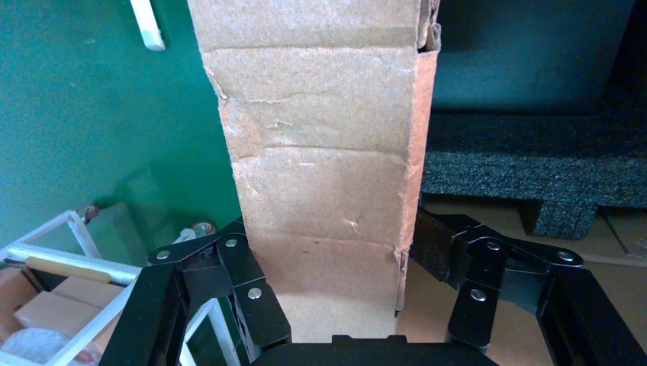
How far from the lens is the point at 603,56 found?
0.272 metres

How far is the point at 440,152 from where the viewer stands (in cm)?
25.9

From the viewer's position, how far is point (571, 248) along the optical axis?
0.902ft

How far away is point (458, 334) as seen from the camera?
0.261ft

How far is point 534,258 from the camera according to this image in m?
0.110

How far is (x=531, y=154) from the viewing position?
24.2cm

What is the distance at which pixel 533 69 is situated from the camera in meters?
0.290

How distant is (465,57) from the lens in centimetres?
30.2

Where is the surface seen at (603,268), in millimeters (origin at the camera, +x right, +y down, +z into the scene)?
(223, 65, 263)

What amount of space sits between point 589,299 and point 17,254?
6.333ft

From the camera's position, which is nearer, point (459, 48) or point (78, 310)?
point (459, 48)

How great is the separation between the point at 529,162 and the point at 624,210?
0.467 feet

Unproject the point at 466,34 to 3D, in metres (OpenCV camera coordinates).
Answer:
(0.126, -0.135, 0.292)

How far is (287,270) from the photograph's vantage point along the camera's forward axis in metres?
0.130

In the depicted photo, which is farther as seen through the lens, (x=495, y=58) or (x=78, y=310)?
(x=78, y=310)

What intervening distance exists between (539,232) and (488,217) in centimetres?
4.3

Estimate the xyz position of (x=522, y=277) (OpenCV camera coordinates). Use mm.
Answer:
(66, 30, 110)

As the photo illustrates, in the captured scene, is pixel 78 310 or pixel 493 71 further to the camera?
pixel 78 310

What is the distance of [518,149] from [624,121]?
0.113 m

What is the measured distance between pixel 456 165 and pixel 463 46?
119 mm

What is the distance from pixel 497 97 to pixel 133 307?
32.9 cm
